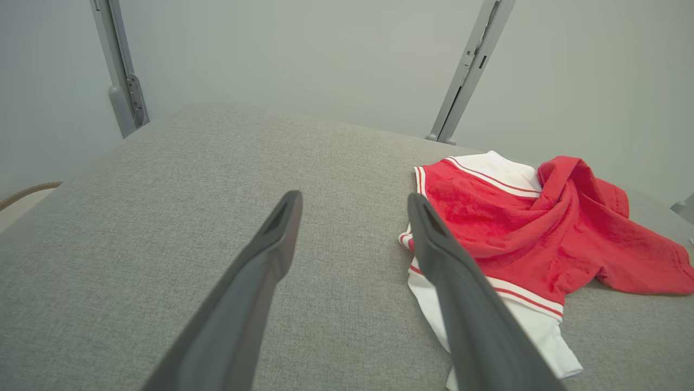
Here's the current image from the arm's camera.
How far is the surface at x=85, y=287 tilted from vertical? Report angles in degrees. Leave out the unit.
90

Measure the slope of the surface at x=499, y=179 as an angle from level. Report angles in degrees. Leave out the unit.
12

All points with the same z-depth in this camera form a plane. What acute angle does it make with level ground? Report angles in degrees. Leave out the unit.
46

